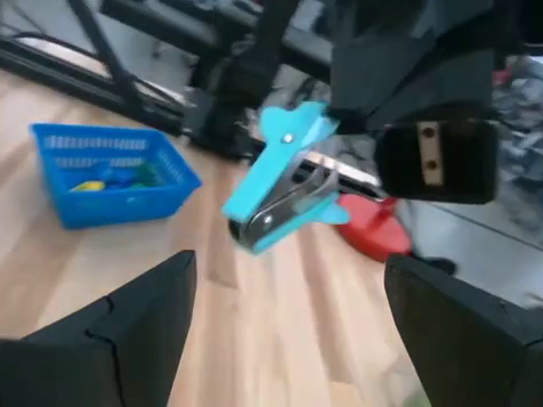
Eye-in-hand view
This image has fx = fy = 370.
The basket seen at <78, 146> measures 6in across.
